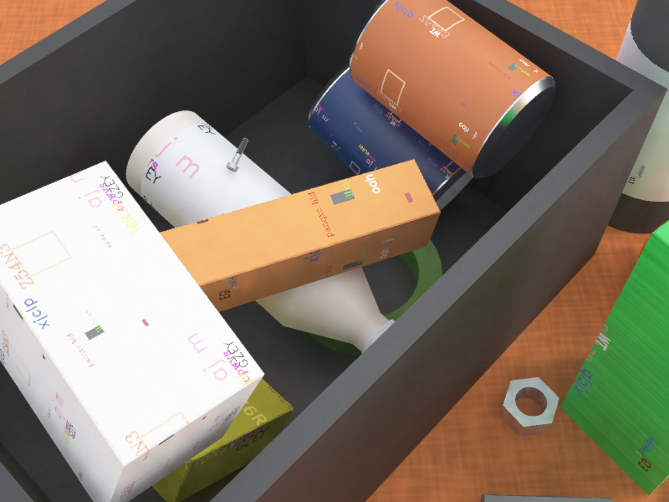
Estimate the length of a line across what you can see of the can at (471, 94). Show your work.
True span ≈ 12.4 cm
Endpoints: (370, 13), (527, 139)
Apparent span = sqrt((527 - 370)^2 + (139 - 13)^2) = 201 px
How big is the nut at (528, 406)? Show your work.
True span ≈ 4.0 cm
Endpoints: (519, 436), (539, 377)
Apparent span = sqrt((539 - 519)^2 + (436 - 377)^2) = 62 px
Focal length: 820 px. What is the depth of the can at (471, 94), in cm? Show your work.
Depth = focal length * true span / apparent span = 820 * 12.4 / 201 = 50.6 cm
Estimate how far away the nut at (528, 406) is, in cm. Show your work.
Depth = focal length * true span / apparent span = 820 * 4.0 / 62 = 52.9 cm
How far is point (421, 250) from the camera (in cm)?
58.0
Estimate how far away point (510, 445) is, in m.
0.527
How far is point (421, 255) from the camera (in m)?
0.578
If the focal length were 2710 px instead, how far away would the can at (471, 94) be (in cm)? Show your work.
Depth = focal length * true span / apparent span = 2710 * 12.4 / 201 = 167.2 cm
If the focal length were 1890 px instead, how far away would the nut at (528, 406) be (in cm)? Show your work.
Depth = focal length * true span / apparent span = 1890 * 4.0 / 62 = 121.9 cm
